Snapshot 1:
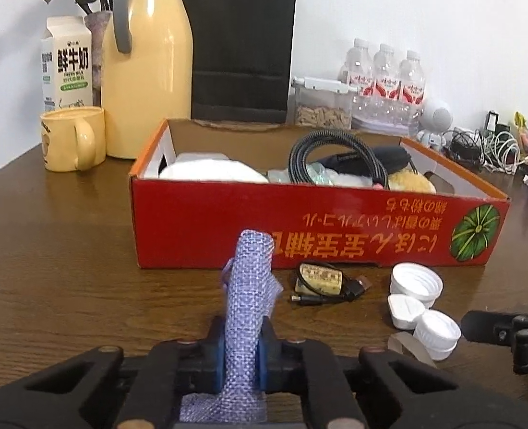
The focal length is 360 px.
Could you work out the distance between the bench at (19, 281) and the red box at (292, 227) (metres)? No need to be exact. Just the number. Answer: 0.21
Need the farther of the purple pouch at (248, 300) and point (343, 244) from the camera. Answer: point (343, 244)
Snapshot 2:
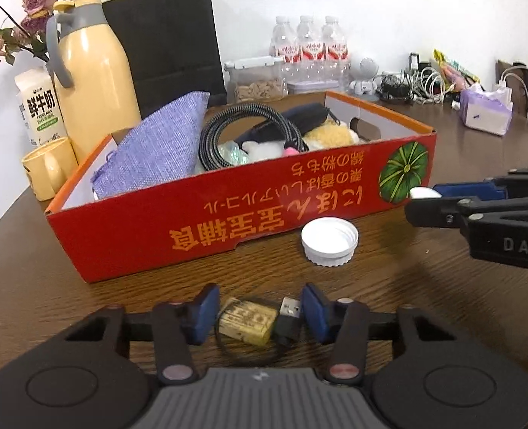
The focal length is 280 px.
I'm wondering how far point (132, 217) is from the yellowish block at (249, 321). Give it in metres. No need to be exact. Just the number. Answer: 0.10
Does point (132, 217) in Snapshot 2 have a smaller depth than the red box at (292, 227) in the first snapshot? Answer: yes
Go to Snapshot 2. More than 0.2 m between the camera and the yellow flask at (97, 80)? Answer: yes
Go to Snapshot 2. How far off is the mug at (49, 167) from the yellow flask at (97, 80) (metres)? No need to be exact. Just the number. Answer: 0.15
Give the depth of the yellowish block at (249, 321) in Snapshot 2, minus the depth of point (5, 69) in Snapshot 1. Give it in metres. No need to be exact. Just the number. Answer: -0.47
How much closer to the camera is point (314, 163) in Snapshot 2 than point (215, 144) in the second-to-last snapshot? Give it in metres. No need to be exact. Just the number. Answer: 0.25
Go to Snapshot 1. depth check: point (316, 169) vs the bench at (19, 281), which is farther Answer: point (316, 169)
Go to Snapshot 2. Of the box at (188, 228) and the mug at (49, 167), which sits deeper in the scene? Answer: mug
